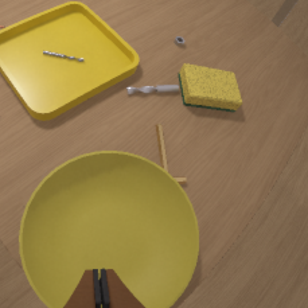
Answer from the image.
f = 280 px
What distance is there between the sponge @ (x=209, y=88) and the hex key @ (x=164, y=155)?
12.5 cm or so.
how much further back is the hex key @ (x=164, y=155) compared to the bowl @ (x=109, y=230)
I'd say 5.3 cm.
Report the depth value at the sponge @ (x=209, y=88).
It's 40.3 cm away.
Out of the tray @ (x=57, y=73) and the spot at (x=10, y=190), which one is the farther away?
I think the tray @ (x=57, y=73).
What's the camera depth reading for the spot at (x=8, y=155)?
30.3 cm or so.
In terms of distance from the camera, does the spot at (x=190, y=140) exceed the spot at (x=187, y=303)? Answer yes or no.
no
